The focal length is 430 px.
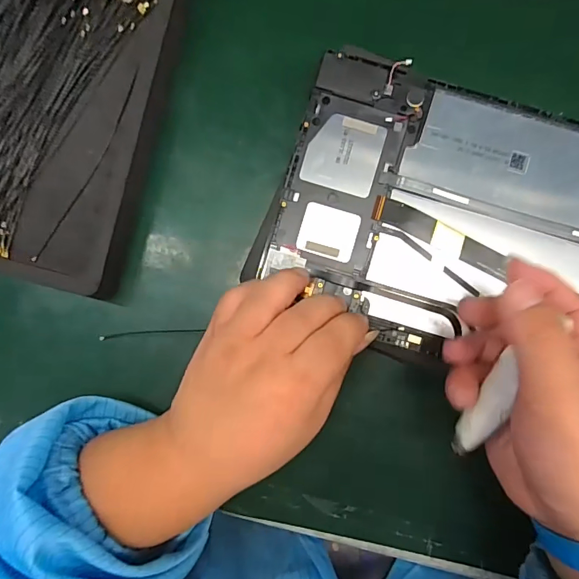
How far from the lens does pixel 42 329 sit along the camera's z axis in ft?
0.97

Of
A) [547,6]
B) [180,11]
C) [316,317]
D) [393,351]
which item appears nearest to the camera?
[316,317]

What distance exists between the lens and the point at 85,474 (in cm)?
21.4

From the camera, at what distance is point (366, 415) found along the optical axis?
25.9 centimetres

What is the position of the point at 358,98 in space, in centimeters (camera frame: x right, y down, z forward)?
(4.1, -10.6, 25.1)

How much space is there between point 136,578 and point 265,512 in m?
0.10

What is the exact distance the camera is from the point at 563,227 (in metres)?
0.23

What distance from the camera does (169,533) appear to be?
0.21 m

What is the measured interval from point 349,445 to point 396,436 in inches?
1.19

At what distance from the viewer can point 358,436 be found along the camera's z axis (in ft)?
0.85

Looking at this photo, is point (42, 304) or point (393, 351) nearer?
point (393, 351)

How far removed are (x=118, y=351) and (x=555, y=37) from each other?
21.99 inches

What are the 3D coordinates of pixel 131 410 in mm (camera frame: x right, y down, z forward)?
(-90, 73, 261)

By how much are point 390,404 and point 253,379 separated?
0.10 meters

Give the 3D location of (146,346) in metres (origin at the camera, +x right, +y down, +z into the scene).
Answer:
(-0.089, 0.039, 0.290)

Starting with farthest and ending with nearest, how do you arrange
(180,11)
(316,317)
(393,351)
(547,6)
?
(547,6), (180,11), (393,351), (316,317)

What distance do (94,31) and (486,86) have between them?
0.45 meters

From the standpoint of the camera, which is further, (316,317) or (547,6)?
(547,6)

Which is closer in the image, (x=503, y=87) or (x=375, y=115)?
(x=375, y=115)

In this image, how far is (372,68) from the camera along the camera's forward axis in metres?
0.25

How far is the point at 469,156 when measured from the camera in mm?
240

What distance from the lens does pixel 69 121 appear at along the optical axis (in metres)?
0.29

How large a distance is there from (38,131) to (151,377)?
0.536ft
